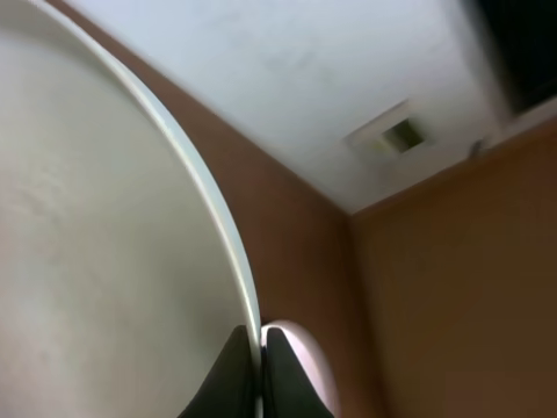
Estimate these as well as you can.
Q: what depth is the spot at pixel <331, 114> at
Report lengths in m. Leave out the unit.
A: 0.700
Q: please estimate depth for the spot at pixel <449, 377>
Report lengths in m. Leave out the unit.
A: 0.645
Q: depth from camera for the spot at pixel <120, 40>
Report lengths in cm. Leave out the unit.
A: 55.7
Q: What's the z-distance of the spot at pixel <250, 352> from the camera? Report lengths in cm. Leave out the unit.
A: 8.0
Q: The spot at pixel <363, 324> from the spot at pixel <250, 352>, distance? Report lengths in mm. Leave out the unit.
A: 723
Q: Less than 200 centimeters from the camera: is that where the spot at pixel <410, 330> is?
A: yep
